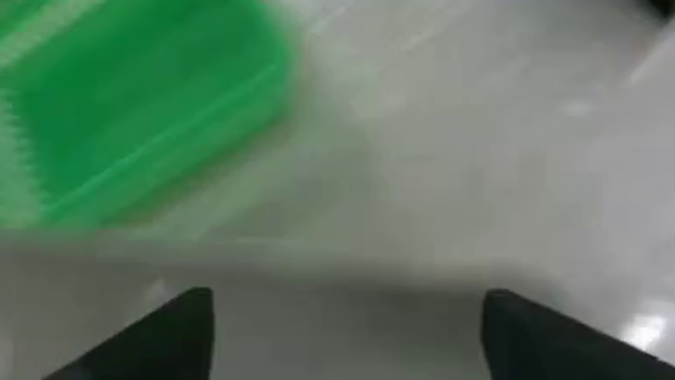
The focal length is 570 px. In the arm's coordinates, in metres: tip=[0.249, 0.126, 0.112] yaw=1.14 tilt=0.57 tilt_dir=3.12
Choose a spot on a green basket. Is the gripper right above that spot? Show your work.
Green basket: pixel (65, 60)
Where the gripper would land: (399, 311)
Offset right in the picture: about -0.156 m
Offset up in the picture: about 0.122 m
Picture right, in the arm's axes = (cos(yaw), sin(yaw)) = (cos(1.14), sin(1.14)) = (0.418, 0.909)
Picture up, in the arm's axes = (-sin(yaw), cos(yaw)) = (-0.909, 0.418)
Move = offset right * picture right + offset up * picture up = -0.156 * (0.418, 0.909) + 0.122 * (-0.909, 0.418) = (-0.176, -0.091) m
New position = tip + move = (0.249, 0.126) + (-0.176, -0.091) = (0.073, 0.035) m
Length of the move = sqrt((-0.176)^2 + (-0.091)^2) = 0.198 m
Lined up (within 0.02 m)? 0.198 >= 0.02, so no
